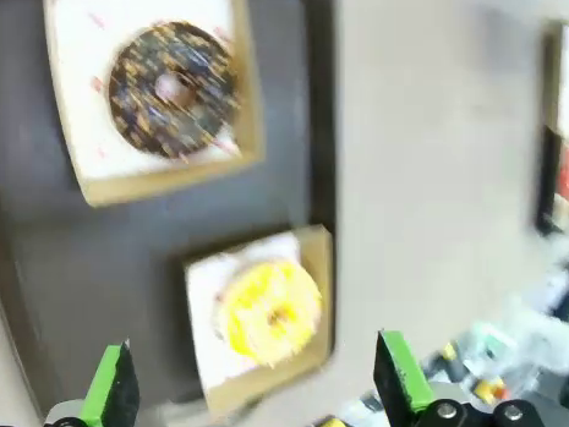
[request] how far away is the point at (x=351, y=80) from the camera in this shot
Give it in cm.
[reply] 40.1 centimetres
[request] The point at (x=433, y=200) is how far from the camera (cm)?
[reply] 51.3 centimetres
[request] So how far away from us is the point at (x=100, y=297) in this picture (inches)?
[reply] 12.4 inches
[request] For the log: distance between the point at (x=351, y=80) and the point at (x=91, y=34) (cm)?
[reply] 23.9 centimetres
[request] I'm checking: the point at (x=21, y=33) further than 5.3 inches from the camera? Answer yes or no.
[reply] yes
